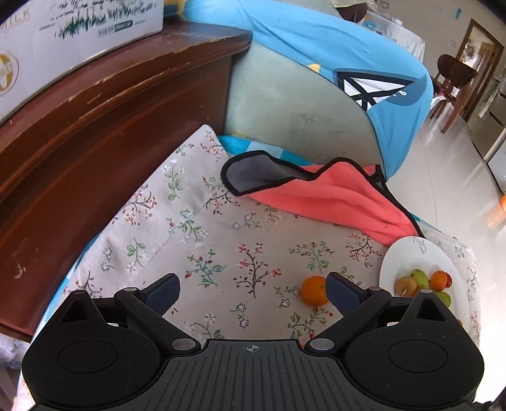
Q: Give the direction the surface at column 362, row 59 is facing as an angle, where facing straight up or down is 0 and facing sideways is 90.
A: 85 degrees.
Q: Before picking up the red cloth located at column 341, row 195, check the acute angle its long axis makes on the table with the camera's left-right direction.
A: 13 degrees.
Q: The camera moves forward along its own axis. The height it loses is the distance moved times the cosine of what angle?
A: 42 degrees.
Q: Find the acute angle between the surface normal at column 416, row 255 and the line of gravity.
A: 15 degrees.
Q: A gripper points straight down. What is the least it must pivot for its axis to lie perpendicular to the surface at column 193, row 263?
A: 0 degrees.
